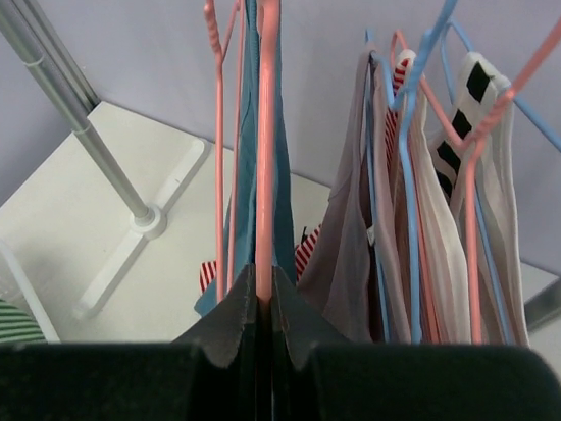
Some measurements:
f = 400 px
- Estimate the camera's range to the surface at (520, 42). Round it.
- 36 centimetres.
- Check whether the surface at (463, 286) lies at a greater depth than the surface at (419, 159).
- No.
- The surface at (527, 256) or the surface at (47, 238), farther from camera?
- The surface at (47, 238).
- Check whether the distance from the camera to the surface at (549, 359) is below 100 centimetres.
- Yes.
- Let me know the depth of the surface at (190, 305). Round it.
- 61 centimetres.
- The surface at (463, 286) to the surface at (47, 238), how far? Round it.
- 69 centimetres.
